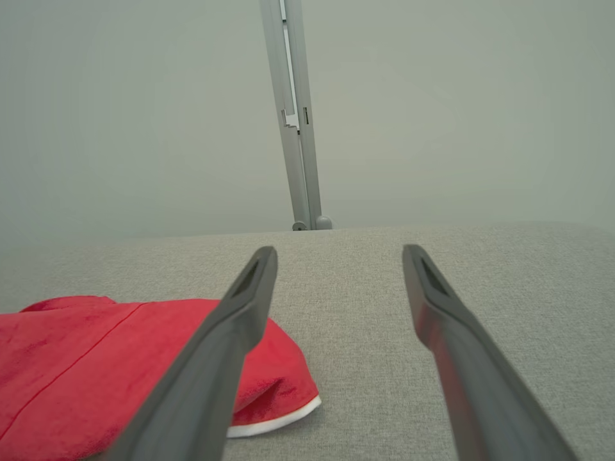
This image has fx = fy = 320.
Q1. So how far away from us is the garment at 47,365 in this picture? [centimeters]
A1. 23

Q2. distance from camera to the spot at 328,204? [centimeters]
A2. 77

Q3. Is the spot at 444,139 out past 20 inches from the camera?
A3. yes

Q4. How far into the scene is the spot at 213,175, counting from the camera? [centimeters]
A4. 76

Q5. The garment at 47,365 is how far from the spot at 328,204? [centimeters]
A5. 61

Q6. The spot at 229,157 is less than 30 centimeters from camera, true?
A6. no

